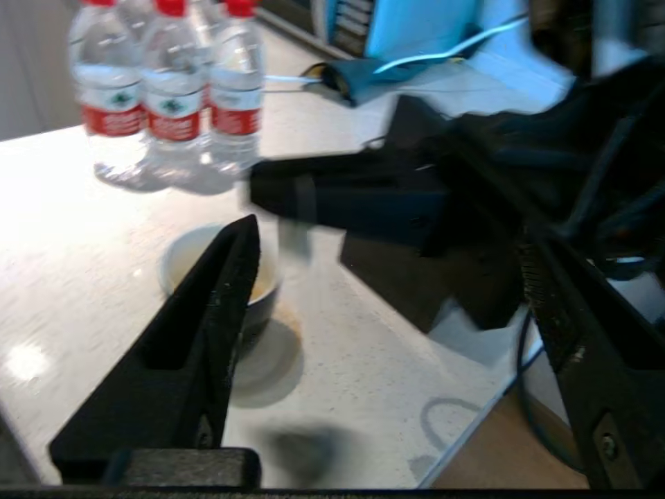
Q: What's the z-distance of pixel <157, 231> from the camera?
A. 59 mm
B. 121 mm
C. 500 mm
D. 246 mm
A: C.
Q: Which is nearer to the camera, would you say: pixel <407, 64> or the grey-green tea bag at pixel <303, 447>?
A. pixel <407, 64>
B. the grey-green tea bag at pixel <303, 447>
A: B.
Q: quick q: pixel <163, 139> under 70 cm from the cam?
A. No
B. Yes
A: B.
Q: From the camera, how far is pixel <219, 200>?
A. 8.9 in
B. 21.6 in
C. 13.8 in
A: B.
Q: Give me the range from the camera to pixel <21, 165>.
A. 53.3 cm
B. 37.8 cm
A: A.
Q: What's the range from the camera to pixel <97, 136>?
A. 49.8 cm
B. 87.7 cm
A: A.
